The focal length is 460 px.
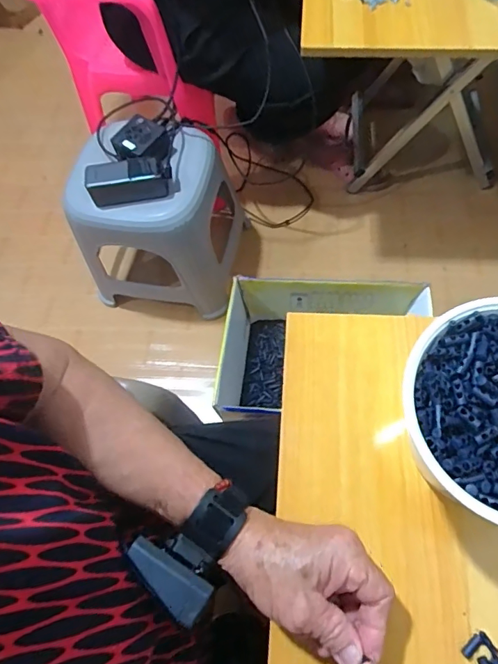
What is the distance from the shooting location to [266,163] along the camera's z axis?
4.154 ft

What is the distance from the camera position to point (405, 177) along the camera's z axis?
1.195 metres

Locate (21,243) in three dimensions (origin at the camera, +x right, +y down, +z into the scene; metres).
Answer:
(-0.571, -0.226, 1.231)

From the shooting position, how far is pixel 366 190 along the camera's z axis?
1183 mm

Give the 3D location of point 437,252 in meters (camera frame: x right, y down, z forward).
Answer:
(0.457, -0.193, 1.075)

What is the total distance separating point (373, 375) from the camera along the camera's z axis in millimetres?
445

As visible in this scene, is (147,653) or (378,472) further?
(378,472)

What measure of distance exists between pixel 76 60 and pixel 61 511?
1050mm

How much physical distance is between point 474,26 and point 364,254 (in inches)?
20.99

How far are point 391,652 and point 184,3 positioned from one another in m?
0.984

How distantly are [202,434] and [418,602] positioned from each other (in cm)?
25.9

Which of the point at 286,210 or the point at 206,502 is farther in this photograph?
the point at 286,210

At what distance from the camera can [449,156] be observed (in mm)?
1214

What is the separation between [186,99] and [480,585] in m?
0.963

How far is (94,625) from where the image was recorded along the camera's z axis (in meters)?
0.314

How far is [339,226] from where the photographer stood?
3.756ft

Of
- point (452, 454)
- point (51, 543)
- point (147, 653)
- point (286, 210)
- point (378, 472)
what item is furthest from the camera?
point (286, 210)

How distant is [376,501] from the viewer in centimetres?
40.5

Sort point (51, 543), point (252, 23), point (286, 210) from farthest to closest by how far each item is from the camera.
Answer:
point (286, 210)
point (252, 23)
point (51, 543)

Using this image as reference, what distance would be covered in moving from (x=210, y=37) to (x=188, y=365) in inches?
25.38

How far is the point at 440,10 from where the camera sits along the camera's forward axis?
686 millimetres

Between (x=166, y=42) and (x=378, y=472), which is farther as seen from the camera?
(x=166, y=42)

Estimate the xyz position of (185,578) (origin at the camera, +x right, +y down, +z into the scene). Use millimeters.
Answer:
(-43, 173, 337)
